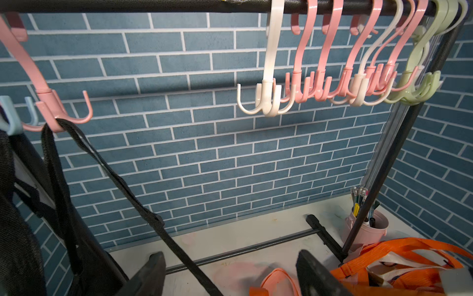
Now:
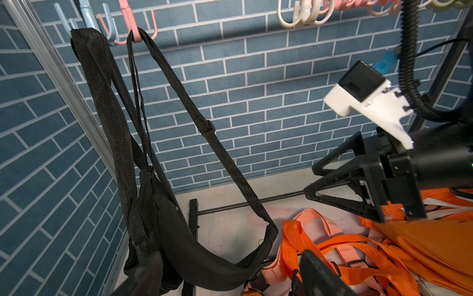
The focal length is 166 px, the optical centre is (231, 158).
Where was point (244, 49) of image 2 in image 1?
[212, 101]
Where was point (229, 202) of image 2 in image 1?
[194, 257]
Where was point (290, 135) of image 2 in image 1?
[261, 180]
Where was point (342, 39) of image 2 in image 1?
hidden
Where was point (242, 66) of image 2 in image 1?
[210, 116]
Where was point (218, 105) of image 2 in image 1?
[185, 152]
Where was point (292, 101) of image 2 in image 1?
[262, 149]
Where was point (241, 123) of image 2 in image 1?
[210, 169]
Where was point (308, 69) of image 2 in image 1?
[276, 121]
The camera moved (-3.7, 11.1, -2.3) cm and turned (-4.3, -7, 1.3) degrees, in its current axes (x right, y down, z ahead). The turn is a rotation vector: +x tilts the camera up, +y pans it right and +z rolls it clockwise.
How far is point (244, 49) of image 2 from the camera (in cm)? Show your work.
Match in image 1: (212, 101)
Lens distortion: small, but non-square pixels can throw off triangulation
Estimated depth: about 48.3 cm
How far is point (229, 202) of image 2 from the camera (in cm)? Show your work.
Match in image 1: (194, 257)
Lens distortion: small, but non-square pixels can throw off triangulation
Estimated depth: about 58.3 cm
